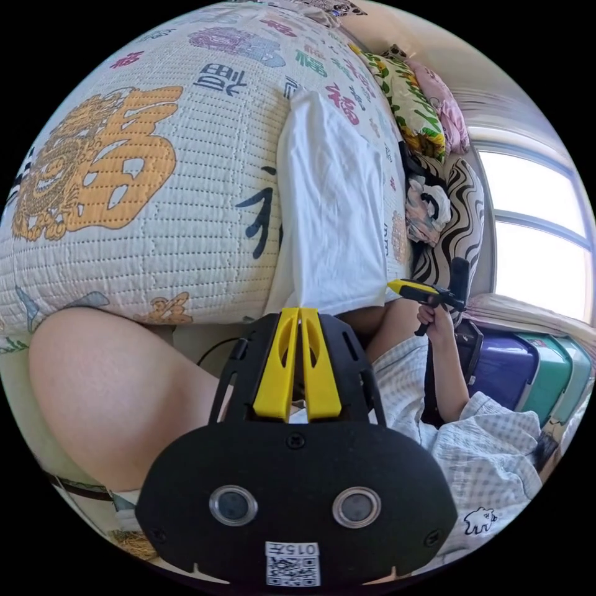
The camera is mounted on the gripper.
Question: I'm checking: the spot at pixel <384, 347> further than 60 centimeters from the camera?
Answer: no

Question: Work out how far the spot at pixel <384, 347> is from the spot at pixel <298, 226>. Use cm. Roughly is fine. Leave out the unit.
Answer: 43

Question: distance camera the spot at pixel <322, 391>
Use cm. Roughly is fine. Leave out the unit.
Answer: 7

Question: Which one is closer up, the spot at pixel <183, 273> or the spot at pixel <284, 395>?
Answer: spot at pixel <284, 395>

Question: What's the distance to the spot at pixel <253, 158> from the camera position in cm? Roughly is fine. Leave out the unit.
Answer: 14

